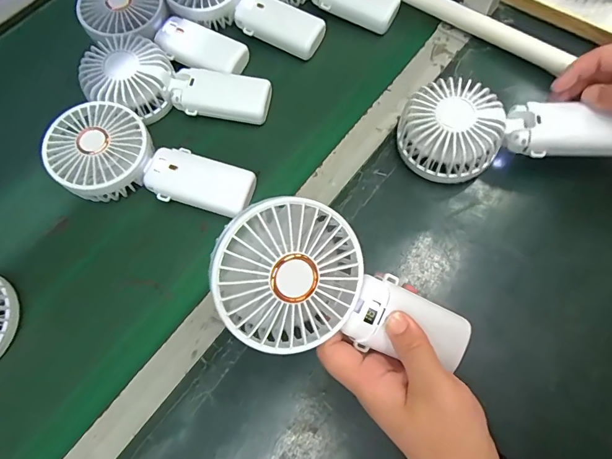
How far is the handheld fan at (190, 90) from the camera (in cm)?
39.7
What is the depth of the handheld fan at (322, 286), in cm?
26.1
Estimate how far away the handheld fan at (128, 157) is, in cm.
36.4
